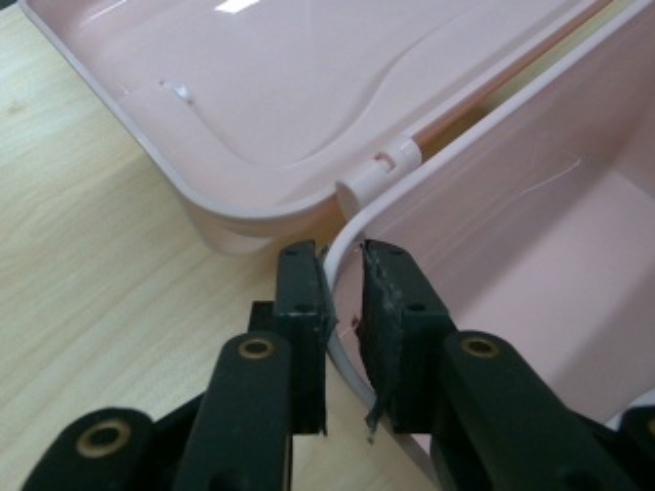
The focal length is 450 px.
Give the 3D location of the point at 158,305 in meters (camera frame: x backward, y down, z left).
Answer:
(-0.218, 0.030, 0.084)

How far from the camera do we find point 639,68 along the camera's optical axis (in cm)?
19.1

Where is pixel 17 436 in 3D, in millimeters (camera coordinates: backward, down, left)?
(-191, 86, 139)

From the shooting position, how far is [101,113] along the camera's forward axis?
0.854ft

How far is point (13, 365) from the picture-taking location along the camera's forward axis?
202 mm

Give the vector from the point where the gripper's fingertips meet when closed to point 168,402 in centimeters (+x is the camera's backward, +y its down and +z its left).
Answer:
(-8.7, 6.5, 7.7)

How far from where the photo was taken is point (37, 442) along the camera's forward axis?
0.191 metres

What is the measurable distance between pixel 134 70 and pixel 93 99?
3.2cm

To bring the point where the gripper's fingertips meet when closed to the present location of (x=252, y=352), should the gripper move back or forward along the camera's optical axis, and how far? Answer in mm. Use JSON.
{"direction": "back", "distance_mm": 43}

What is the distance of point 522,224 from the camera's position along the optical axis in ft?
0.777

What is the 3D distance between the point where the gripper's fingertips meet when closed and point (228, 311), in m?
0.120

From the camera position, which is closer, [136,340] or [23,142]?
[136,340]

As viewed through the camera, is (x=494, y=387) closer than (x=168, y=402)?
Yes

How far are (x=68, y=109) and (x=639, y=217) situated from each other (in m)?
0.330

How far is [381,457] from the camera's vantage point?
0.195m

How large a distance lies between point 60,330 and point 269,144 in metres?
0.140

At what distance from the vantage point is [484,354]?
68 millimetres

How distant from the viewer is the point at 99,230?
231mm

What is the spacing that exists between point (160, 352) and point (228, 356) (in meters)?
0.160

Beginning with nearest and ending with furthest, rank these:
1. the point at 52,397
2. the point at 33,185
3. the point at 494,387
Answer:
the point at 494,387
the point at 52,397
the point at 33,185

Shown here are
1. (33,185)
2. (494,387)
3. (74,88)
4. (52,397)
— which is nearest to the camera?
(494,387)

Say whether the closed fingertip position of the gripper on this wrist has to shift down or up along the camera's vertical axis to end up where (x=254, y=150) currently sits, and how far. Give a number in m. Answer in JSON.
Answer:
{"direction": "up", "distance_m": 0.058}

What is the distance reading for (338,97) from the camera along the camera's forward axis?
0.250 metres

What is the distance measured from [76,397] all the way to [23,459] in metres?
0.032

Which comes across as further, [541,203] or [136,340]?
[541,203]

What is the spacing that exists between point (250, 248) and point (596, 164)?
7.70 inches

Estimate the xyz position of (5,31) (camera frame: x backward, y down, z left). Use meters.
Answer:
(-0.282, -0.142, 0.214)
